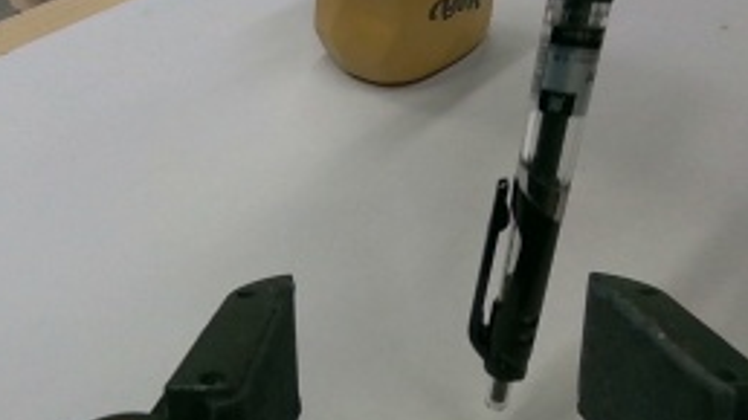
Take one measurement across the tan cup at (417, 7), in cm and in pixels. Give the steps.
Actual span ≈ 7.8 cm
Endpoints: (317, 7), (491, 7)
Span in the image = 491 - 317 = 174 px
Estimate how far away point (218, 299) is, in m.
0.214
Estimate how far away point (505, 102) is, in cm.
27.4
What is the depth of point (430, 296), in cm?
20.7
